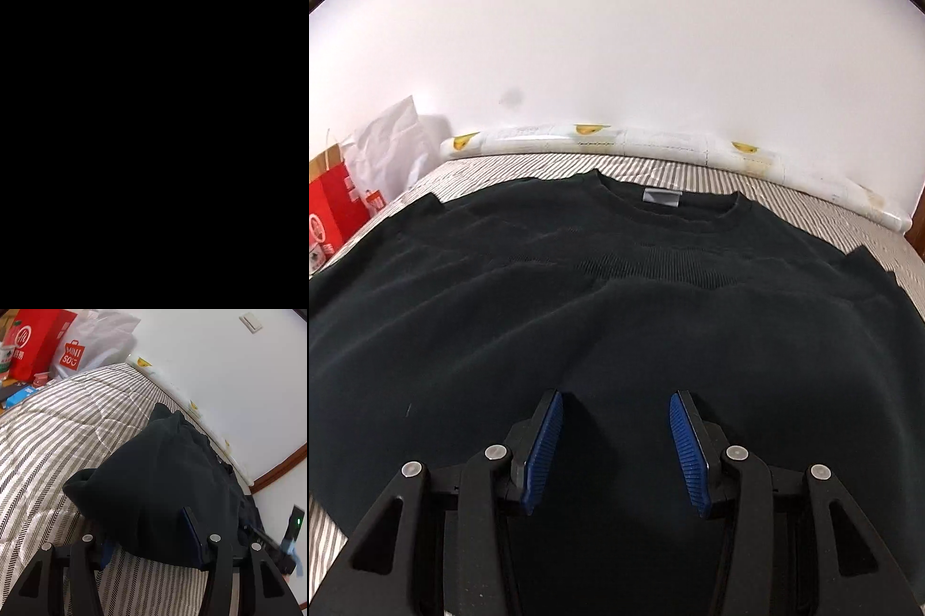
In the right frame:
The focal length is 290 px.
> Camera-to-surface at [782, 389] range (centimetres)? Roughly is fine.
12
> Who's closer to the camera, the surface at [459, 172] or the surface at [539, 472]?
surface at [539, 472]
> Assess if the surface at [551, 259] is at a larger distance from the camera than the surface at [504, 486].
Yes
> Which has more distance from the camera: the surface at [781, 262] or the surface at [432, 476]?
surface at [781, 262]
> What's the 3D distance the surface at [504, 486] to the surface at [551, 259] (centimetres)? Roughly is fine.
15
